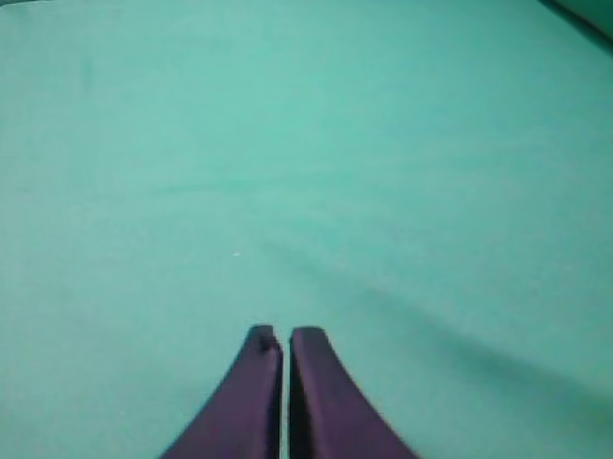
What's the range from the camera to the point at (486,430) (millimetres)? 244 millimetres
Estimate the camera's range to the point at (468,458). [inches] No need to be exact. 9 inches
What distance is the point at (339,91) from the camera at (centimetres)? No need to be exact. 44 centimetres
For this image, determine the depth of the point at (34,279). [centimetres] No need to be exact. 32 centimetres
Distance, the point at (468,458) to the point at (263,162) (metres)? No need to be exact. 0.21 metres
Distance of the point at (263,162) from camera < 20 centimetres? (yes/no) no
